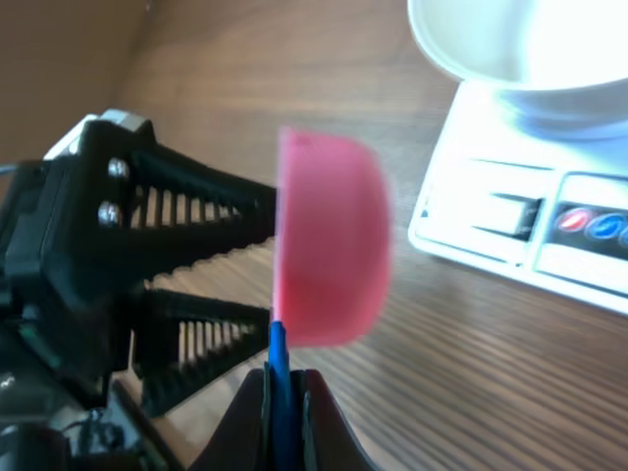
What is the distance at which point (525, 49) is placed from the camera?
248 millimetres

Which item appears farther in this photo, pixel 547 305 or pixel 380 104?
pixel 380 104

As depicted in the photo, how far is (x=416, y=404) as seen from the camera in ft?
0.886

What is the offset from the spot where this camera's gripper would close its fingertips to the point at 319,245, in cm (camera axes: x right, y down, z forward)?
(0.8, -3.2, 2.1)

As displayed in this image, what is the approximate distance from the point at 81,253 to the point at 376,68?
0.319m

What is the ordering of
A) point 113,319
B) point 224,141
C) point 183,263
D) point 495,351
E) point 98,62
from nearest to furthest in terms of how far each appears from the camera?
1. point 183,263
2. point 113,319
3. point 495,351
4. point 224,141
5. point 98,62

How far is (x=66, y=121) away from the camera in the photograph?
731 mm

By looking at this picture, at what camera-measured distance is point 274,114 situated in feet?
1.456

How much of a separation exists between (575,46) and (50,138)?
0.781 m

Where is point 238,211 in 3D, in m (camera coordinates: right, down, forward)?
(-0.028, -0.009, 0.155)

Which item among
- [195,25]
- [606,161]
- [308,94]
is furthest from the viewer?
[195,25]

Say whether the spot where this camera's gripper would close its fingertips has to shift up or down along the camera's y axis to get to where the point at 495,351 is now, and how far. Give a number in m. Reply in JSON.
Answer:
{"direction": "down", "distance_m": 0.032}

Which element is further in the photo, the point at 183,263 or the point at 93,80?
the point at 93,80

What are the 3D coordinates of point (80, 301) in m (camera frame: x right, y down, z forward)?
(-0.069, 0.020, 0.120)

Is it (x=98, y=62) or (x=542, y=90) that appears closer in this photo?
(x=542, y=90)

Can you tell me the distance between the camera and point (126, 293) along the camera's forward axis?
0.671 ft

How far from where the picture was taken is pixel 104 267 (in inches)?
4.64

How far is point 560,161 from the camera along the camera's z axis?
23.4 centimetres

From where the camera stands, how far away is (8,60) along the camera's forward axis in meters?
0.649

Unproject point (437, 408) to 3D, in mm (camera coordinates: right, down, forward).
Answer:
(75, 105, 261)

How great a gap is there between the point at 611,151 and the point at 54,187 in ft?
0.818

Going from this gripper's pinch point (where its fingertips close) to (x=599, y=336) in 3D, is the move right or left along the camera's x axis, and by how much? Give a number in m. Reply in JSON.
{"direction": "right", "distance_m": 0.150}

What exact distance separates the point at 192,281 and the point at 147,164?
328mm

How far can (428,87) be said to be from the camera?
1.081 ft

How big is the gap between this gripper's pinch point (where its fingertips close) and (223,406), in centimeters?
31.7

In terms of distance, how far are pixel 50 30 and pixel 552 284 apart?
0.816m
